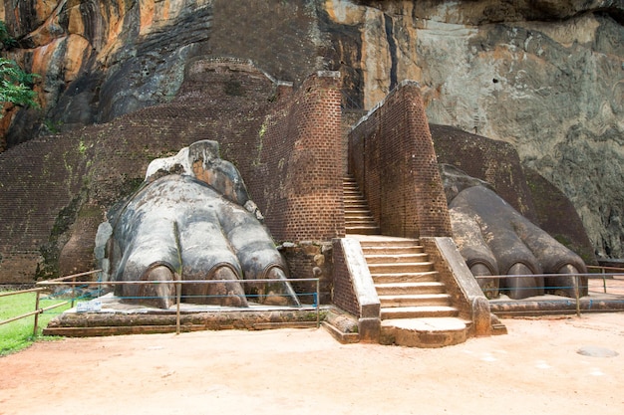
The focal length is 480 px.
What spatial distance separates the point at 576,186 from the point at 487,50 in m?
9.66

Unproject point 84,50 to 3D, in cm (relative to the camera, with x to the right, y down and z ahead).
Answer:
(-1321, -914, 2802)

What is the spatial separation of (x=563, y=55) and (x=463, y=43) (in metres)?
6.14

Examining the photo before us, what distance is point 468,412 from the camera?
4438 millimetres

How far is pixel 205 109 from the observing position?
14430 millimetres

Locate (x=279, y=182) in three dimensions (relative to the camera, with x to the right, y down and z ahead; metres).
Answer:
(-0.71, -0.55, 10.61)

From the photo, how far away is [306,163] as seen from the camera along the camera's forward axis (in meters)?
9.73

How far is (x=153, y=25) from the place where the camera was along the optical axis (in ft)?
81.0

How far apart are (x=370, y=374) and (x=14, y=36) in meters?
33.1

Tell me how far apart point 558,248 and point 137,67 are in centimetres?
2014

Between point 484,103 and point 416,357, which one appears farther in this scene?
point 484,103

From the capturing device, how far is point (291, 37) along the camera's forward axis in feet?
80.3

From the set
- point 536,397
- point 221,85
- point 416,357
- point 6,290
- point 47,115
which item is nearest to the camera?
point 536,397

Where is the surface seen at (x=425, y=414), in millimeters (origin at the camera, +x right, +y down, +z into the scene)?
(1026, 1880, 4379)

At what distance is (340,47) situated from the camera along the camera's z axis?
25875mm

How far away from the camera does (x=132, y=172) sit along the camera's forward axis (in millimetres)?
13867

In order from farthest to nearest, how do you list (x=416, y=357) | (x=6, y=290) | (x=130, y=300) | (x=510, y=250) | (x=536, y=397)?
(x=6, y=290)
(x=510, y=250)
(x=130, y=300)
(x=416, y=357)
(x=536, y=397)

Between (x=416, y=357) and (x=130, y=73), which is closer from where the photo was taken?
(x=416, y=357)

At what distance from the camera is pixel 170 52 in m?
23.4

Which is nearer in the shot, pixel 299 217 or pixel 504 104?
pixel 299 217

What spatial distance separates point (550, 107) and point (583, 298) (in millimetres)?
21353

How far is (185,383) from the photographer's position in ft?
17.3

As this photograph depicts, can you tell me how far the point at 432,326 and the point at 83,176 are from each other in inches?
507
